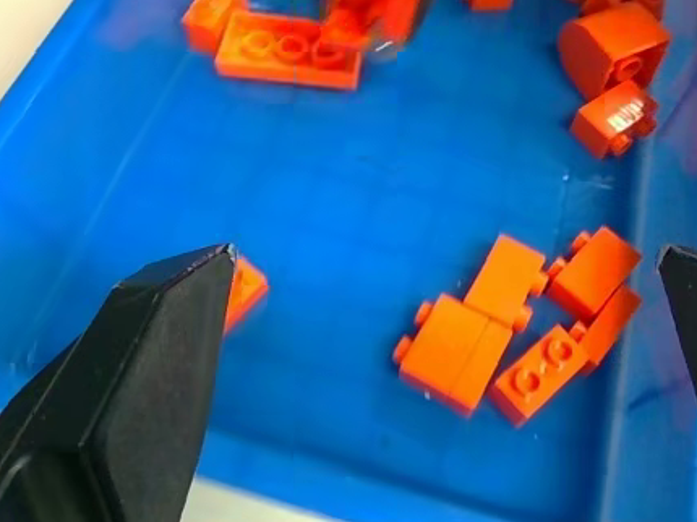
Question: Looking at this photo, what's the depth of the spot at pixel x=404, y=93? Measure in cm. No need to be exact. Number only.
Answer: 27

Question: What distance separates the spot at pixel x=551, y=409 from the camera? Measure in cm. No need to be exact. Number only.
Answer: 21

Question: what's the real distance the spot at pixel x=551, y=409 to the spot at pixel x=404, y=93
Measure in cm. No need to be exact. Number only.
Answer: 14

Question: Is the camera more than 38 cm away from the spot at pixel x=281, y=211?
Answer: no

